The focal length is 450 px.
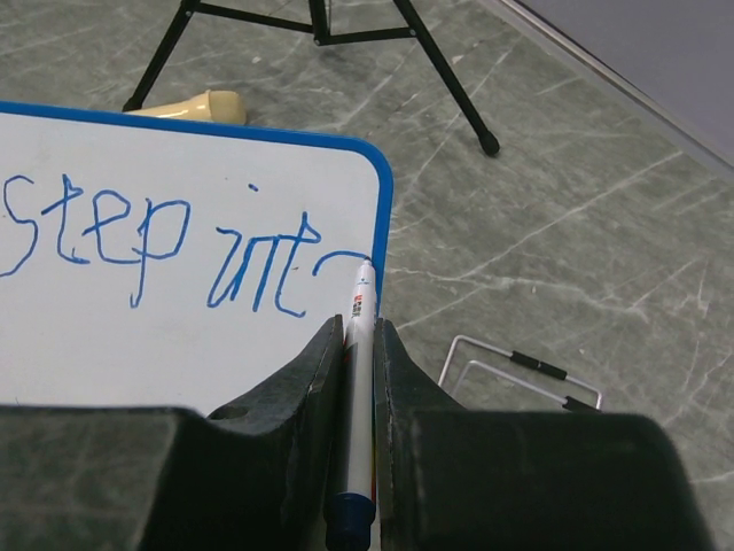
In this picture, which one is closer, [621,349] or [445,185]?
[621,349]

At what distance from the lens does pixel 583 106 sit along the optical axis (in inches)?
21.40

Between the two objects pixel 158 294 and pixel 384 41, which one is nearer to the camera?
pixel 158 294

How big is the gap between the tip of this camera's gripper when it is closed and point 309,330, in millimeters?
67

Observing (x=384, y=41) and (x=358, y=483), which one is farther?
(x=384, y=41)

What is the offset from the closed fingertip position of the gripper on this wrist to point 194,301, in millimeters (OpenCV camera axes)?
(-84, -4, 73)

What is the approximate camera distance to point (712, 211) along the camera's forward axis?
501mm

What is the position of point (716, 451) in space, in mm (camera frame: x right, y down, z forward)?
(325, 170, 425)

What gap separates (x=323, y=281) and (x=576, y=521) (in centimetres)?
18.6

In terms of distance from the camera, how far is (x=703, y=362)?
45.0 cm

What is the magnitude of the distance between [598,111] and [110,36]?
0.625 metres

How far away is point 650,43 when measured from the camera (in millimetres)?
500

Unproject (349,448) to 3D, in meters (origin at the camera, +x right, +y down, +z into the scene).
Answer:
(-0.005, 0.035, 0.091)

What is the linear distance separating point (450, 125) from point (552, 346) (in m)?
0.276

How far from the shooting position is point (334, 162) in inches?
8.38

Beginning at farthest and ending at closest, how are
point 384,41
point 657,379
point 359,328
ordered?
point 384,41 > point 657,379 > point 359,328

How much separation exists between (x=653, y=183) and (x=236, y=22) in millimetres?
552

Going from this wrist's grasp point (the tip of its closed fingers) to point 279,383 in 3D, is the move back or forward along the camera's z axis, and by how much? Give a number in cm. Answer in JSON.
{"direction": "back", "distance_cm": 5.8}

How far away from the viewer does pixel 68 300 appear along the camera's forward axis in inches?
8.98

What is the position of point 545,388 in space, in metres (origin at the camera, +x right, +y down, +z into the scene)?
(0.167, 0.114, 0.442)

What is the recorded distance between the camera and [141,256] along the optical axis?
0.224m

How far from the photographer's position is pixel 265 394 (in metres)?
0.086

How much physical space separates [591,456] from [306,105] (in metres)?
0.564

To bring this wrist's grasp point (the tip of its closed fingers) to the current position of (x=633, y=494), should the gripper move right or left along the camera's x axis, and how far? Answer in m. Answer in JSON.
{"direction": "right", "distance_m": 0.023}

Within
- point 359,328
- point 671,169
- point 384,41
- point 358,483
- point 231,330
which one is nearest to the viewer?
point 358,483

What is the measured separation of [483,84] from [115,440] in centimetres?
59.5

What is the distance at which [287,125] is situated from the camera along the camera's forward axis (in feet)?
1.758
